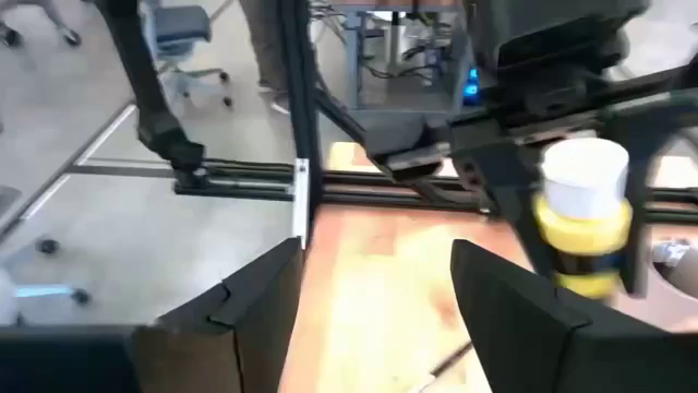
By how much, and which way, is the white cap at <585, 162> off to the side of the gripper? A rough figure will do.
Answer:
Right by 8 centimetres
